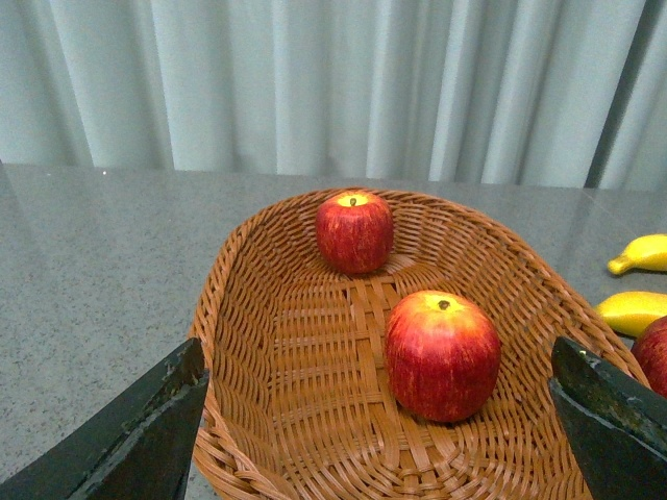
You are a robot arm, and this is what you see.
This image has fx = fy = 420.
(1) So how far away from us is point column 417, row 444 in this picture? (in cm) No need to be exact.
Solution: 23 cm.
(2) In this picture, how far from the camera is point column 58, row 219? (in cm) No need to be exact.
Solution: 50 cm.
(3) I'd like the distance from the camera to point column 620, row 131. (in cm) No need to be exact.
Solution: 61 cm.
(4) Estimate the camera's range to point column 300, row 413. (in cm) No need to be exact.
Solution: 25 cm.
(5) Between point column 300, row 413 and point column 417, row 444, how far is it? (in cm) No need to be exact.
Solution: 7 cm.
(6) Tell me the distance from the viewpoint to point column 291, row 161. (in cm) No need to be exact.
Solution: 65 cm.
